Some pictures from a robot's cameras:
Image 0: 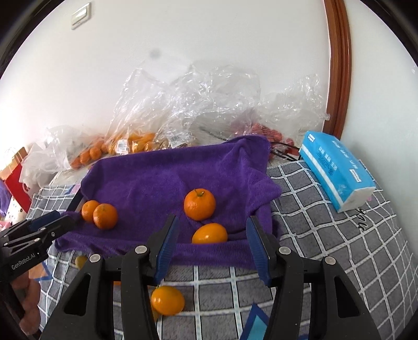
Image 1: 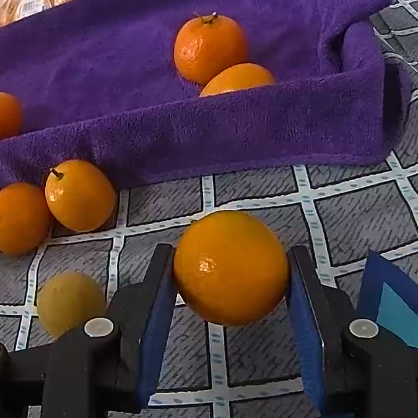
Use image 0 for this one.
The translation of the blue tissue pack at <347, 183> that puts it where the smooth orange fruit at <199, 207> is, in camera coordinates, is 21 cm to the left, 3 cm down and 3 cm forward.
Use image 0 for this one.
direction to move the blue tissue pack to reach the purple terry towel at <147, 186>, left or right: left
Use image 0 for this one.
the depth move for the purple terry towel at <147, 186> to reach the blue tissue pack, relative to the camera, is closer
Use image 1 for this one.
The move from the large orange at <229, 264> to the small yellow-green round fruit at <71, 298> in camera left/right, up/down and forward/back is 6 cm to the left, 2 cm down and 2 cm forward.
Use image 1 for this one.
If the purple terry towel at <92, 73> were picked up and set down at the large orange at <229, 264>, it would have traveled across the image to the right.
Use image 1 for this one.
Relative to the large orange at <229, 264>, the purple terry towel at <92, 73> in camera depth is farther.
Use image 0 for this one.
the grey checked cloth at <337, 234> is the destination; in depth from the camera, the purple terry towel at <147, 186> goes closer
